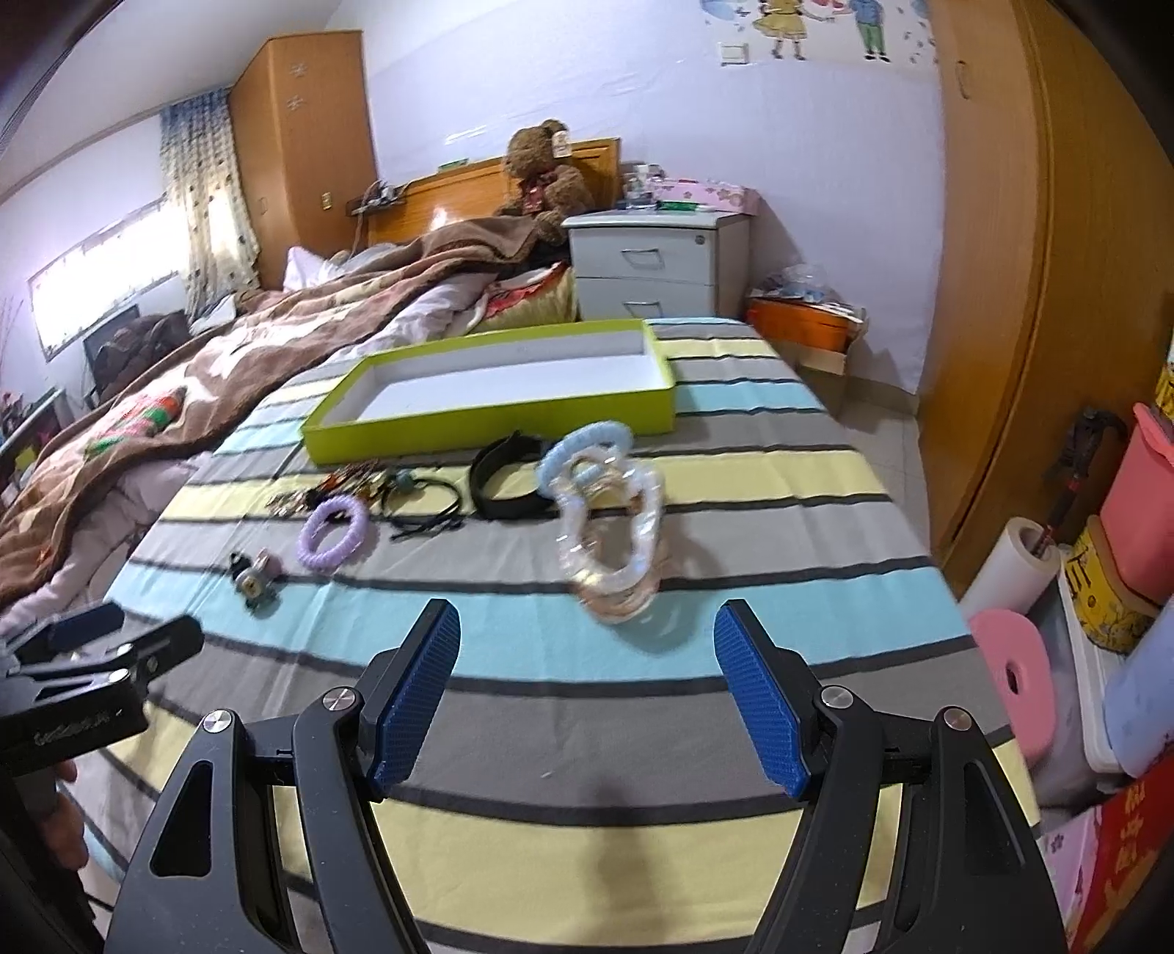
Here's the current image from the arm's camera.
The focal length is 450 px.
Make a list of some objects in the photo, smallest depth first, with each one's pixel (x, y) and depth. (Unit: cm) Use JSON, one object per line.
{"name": "light blue hair tie", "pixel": [618, 435], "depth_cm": 22.1}
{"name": "purple coiled hair tie", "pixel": [328, 561], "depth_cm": 22.3}
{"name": "green and white tray", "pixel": [549, 382], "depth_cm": 37.6}
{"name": "white nightstand", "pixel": [640, 265], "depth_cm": 101.6}
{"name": "brown teddy bear", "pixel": [549, 190], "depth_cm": 109.2}

